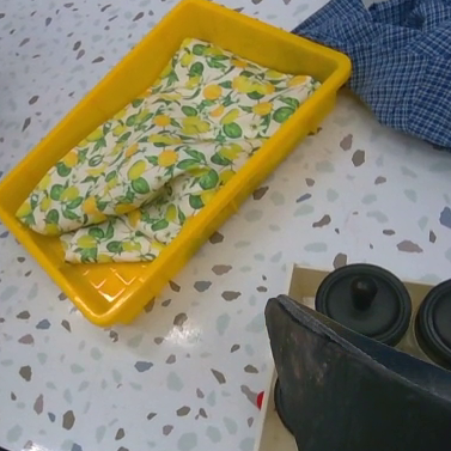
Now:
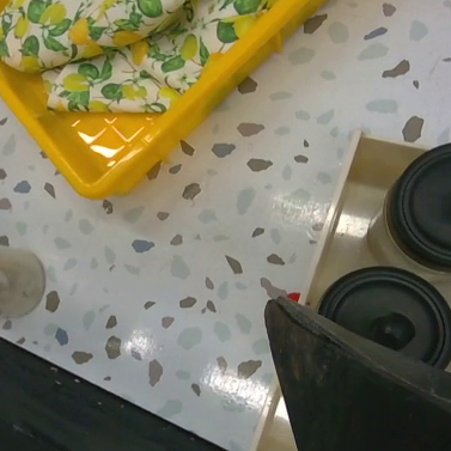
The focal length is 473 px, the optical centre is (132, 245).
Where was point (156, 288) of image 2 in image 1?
[156, 401]
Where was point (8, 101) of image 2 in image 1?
[35, 254]
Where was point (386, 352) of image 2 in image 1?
on the gripper
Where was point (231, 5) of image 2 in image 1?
[197, 184]
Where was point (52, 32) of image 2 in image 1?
[68, 206]
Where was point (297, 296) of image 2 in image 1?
[271, 398]
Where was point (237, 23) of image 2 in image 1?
[203, 195]
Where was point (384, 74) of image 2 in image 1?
[314, 225]
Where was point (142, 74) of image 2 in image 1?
[137, 233]
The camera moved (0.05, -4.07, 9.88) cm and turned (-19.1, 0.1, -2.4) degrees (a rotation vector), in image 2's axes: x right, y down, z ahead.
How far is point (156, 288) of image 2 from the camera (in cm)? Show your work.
Same point in image 1: (156, 401)
Lens distortion: small
With the camera's turn undone = (156, 401) rotated by (19.1, -0.1, 2.4) degrees = (151, 239)
Shift in y = 239 - 288 = -49 px
Pixels from centre = 239 - 245 = -6 px
Depth = (focal length * move down - pixels from centre * move ahead) / shift = (473 * (-4.07) - (-6) * 9.88) / (-49) = (-1925.11 - (-59.28)) / (-49) = -1865.83 / (-49) = 38.1 cm
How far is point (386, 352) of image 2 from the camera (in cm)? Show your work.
Same point in image 1: it moves with the camera, so can't triangulate
Estimated depth ≈ 9.6 cm
